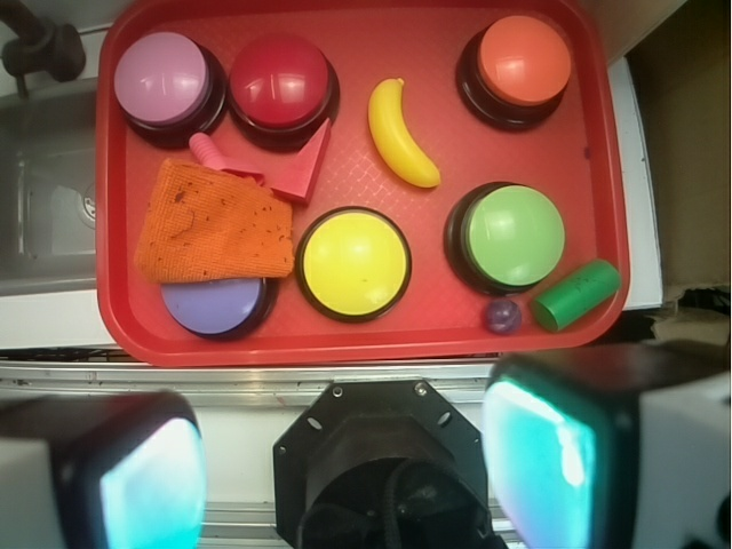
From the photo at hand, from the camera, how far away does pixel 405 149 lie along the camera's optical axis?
0.27 metres

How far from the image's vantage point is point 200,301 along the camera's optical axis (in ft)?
0.86

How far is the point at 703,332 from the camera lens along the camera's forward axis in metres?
0.27

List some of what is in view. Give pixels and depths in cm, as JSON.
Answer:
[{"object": "nubbly orange cloth", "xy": [214, 225], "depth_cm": 23.3}, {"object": "yellow button", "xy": [352, 261], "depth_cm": 26.0}, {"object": "purple button", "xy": [212, 307], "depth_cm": 26.3}, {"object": "orange-topped button", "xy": [524, 61], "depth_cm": 26.2}, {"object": "green cylinder", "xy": [577, 294], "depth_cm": 27.0}, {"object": "red-topped button", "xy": [281, 77], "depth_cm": 26.0}]

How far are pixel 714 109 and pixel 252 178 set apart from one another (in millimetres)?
343

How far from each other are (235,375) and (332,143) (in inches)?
7.71

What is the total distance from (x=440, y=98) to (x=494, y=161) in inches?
2.60

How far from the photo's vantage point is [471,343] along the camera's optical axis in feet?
0.92

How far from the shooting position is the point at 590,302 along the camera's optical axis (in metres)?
0.27

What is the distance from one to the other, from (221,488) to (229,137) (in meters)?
0.28

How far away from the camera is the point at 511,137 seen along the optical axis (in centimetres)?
29.6

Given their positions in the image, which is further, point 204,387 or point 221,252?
point 204,387

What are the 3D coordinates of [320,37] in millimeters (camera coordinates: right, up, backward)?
(-22, 197, -298)

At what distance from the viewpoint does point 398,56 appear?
0.976ft

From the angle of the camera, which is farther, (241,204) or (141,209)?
(141,209)

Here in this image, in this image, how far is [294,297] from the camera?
0.29 metres

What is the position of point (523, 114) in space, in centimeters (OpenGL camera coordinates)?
(13.3, 12.5, -27.7)
